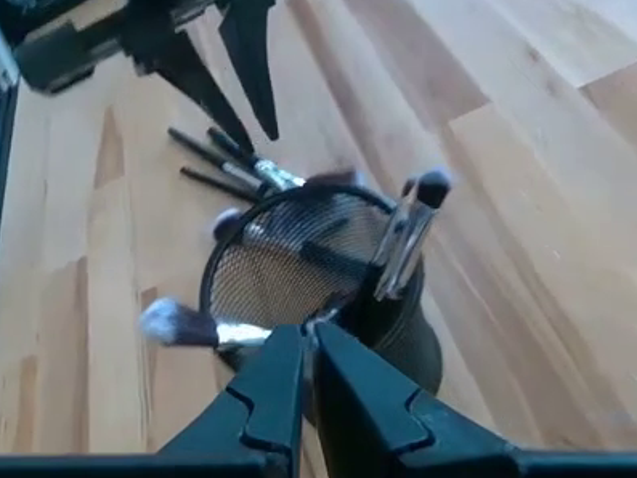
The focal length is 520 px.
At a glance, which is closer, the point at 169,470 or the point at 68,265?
the point at 169,470

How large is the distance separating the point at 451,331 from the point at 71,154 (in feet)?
1.249

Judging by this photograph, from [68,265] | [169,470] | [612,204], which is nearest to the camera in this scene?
[169,470]

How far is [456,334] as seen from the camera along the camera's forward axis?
0.274 meters

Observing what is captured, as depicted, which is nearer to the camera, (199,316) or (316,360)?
(316,360)

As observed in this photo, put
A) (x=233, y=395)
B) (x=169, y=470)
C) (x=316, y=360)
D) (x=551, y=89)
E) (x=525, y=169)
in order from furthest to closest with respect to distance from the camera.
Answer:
(x=551, y=89) > (x=525, y=169) > (x=316, y=360) > (x=233, y=395) > (x=169, y=470)

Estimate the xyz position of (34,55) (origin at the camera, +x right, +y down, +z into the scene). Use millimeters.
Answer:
(-132, -86, 228)

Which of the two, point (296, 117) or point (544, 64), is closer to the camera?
point (544, 64)

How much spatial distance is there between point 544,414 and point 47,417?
29.1 centimetres

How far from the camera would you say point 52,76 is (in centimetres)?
23.2

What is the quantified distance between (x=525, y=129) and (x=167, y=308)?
0.825ft

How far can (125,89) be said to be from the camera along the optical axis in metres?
0.498

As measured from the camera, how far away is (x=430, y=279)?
0.967 ft

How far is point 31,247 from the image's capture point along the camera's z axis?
0.414m

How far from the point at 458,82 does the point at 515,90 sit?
3.8cm

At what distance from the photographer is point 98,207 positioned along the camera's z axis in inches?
16.34

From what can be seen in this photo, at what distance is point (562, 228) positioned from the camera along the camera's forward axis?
11.36 inches

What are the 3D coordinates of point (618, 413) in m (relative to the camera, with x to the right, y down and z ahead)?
(0.128, 0.075, 0.234)

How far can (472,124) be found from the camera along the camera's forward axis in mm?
345

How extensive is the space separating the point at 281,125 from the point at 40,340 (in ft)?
0.789

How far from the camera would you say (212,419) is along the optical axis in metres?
0.064

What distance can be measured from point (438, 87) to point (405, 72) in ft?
0.104

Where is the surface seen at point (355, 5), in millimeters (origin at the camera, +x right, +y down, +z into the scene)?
(30, -199, 452)
